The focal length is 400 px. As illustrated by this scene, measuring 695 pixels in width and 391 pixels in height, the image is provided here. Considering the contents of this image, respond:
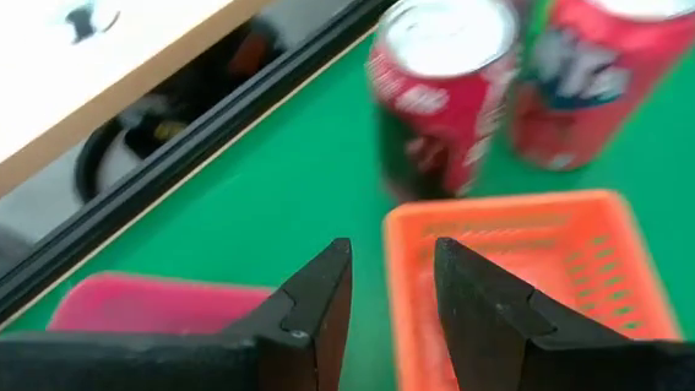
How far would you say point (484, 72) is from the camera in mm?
163

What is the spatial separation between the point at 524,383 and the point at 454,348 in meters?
0.03

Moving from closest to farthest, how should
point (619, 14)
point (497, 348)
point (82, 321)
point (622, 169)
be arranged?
point (497, 348) → point (619, 14) → point (82, 321) → point (622, 169)

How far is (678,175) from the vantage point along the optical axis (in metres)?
0.26

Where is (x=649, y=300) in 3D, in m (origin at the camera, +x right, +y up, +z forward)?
(0.131, -0.046, 0.173)

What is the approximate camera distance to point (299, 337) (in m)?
0.06

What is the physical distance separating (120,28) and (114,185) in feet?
0.54

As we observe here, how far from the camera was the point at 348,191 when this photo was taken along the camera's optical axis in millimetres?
277

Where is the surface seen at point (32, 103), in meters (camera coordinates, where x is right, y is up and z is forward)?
(-0.261, 0.076, 0.321)

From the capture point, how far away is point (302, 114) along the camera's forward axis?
0.31m

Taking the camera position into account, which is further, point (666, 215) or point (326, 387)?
point (666, 215)

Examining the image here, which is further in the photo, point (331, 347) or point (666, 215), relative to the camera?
point (666, 215)

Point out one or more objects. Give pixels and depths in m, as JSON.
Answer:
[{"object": "basket stand red soda cans", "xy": [444, 88], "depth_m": 0.165}, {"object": "orange basket", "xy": [524, 260], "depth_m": 0.237}, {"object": "pink tray", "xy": [157, 303], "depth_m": 0.202}]

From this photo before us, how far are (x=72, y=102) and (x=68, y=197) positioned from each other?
3.22 inches

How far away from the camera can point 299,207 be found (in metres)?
0.28

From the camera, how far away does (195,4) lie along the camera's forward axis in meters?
0.36

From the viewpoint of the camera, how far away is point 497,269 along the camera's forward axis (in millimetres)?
85

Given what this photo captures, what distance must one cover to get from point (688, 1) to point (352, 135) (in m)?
0.20
